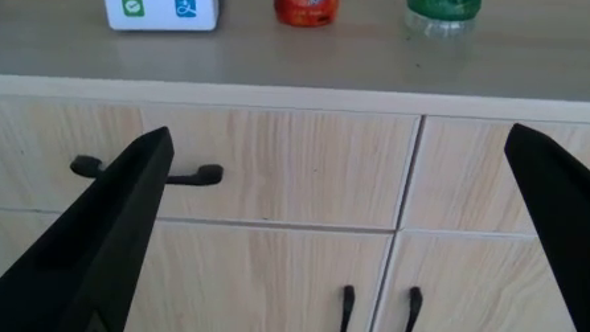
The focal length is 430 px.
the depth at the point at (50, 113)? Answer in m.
It's 0.336 m away.
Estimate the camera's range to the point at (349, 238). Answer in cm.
It's 41.9 cm away.
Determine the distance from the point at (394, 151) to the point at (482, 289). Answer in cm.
Somewhere around 22.8 cm.
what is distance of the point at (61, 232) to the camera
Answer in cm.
I'd say 8.1 cm.
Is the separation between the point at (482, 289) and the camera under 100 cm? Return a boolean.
True
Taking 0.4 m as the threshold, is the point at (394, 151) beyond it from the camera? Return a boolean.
False
